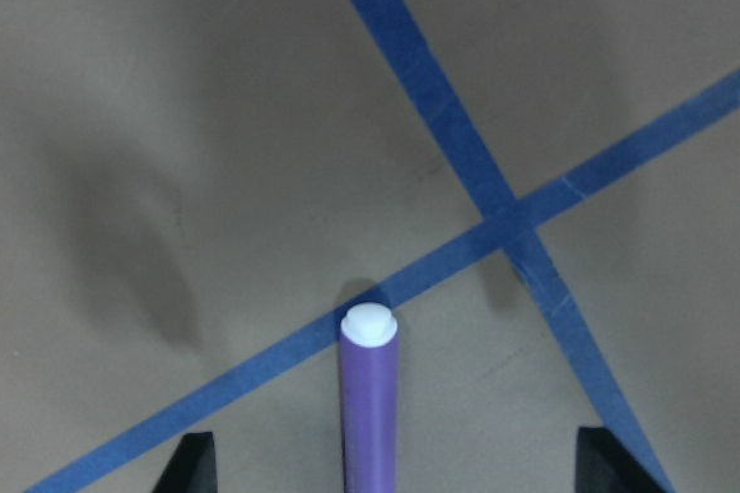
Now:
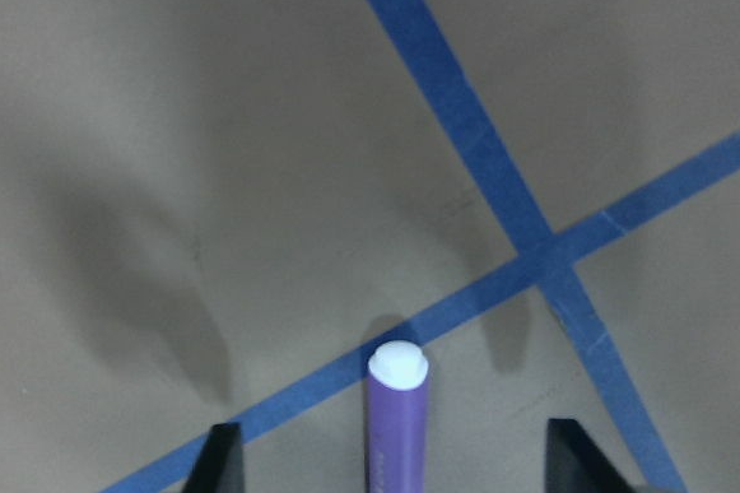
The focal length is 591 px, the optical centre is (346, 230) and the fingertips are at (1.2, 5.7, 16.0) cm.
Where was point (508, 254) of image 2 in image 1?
[475, 218]
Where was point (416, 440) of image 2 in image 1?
[388, 399]
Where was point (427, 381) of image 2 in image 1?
[398, 343]
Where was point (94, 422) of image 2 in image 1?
[84, 384]
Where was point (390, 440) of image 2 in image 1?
[363, 402]
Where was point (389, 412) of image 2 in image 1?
[361, 375]
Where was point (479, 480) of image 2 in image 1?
[452, 439]
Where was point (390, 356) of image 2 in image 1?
[361, 318]
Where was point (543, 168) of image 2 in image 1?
[505, 136]
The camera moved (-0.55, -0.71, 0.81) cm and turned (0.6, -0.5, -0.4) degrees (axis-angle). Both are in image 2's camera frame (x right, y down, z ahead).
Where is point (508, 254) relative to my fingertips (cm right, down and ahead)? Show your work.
Same point in image 1: (475, 218)
Lens distortion: small
With the camera's turn undone = (475, 218) rotated by (-0.6, 0.5, 0.4) degrees = (480, 225)
Parallax in y = 225 − 254 = -29 px
Pixels from centre = 225 − 230 = -5 px
Depth = (focal length × move down − pixels from centre × move ahead) ÷ parallax = (591 × (-0.71) − (-5) × 0.81) ÷ (-29) = (-419.61 − (-4.05)) ÷ (-29) = -415.56 ÷ (-29) = 14.3 cm
Right of the camera = (x − centre x) × depth ÷ focal length = (508 − 346) × 14.3 ÷ 591 = 3.9 cm
Down from the camera = (y − centre y) × depth ÷ focal length = (254 − 230) × 14.3 ÷ 591 = 0.6 cm
From the fingertips = (right, down, depth) − fingertips = (3.9, 0.6, 14.3) − (1.2, 5.7, 16.0) = (2.7, -5.1, -1.7) cm
Between the fingers? no
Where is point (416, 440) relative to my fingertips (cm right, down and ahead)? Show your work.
Same point in image 1: (388, 399)
Lens distortion: small
With the camera's turn undone = (388, 399) rotated by (-0.6, 0.5, 0.4) degrees = (392, 406)
Parallax in y = 406 − 440 = -34 px
Pixels from centre = 406 − 230 = 176 px
Depth = (focal length × move down − pixels from centre × move ahead) ÷ parallax = (591 × (-0.71) − 176 × 0.81) ÷ (-34) = (-419.61 − 142.56) ÷ (-34) = -562.17 ÷ (-34) = 16.5 cm
Right of the camera = (x − centre x) × depth ÷ focal length = (416 − 346) × 16.5 ÷ 591 = 2.0 cm
Down from the camera = (y − centre y) × depth ÷ focal length = (440 − 230) × 16.5 ÷ 591 = 5.9 cm
From the fingertips = (right, down, depth) − fingertips = (2.0, 5.9, 16.5) − (1.2, 5.7, 16.0) = (0.8, 0.2, 0.5) cm
Between the fingers? maybe
